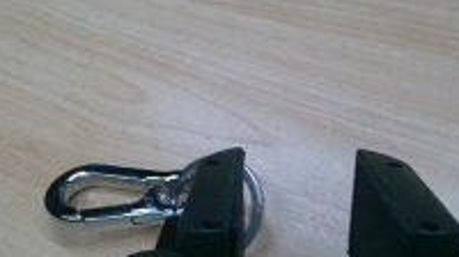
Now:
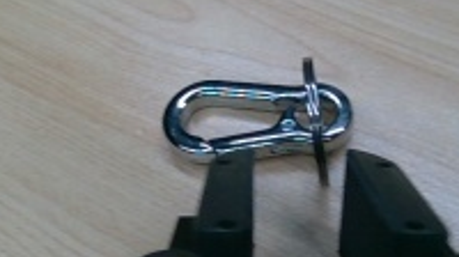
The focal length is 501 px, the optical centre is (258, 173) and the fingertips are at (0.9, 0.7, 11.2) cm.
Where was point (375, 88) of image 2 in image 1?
[300, 150]
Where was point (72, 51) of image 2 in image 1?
[39, 134]
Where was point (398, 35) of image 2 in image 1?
[320, 103]
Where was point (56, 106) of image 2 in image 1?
[24, 184]
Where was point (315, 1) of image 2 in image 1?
[249, 77]
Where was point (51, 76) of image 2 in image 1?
[21, 158]
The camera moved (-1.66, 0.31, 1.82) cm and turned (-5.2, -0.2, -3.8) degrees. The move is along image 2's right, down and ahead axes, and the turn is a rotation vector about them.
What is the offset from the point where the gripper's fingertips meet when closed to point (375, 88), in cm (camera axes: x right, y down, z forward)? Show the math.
Same point in image 1: (300, 150)
Lens distortion: small
Without the rotation = (300, 150) rotated by (5.2, 0.2, 3.8) degrees = (305, 107)
Disparity in x = 305 − 375 = -70 px
Pixels from centre = 305 − 258 = 47 px
Depth = (focal length × move right − pixels from centre × move ahead) / disparity = (501 × (-1.66) − 47 × 1.82) / (-70) = (-831.66 − 85.54) / (-70) = -917.2 / (-70) = 13.1 cm
Right of the camera = (x − centre x) × depth / focal length = (375 − 258) × 13.1 / 501 = 3.1 cm
Down from the camera = (y − centre y) × depth / focal length = (88 − 173) × 13.1 / 501 = -2.2 cm
Offset = (right, down, depth) − fingertips = (3.1, -2.2, 13.1) − (0.9, 0.7, 11.2) = (2.2, -2.9, 1.9) cm
Between the fingers? no
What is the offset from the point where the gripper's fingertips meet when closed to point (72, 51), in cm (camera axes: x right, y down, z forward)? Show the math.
Same point in image 1: (39, 134)
Lens distortion: small
Without the rotation = (39, 134) rotated by (5.2, 0.2, 3.8) degrees = (43, 73)
Disparity in x = 43 − 72 = -29 px
Pixels from centre = 43 − 258 = -215 px
Depth = (focal length × move right − pixels from centre × move ahead) / disparity = (501 × (-1.66) − (-215) × 1.82) / (-29) = (-831.66 − (-391.3)) / (-29) = -440.36 / (-29) = 15.2 cm
Right of the camera = (x − centre x) × depth / focal length = (72 − 258) × 15.2 / 501 = -5.6 cm
Down from the camera = (y − centre y) × depth / focal length = (51 − 173) × 15.2 / 501 = -3.7 cm
Offset = (right, down, depth) − fingertips = (-5.6, -3.7, 15.2) − (0.9, 0.7, 11.2) = (-6.5, -4.4, 4.0) cm
Between the fingers? no
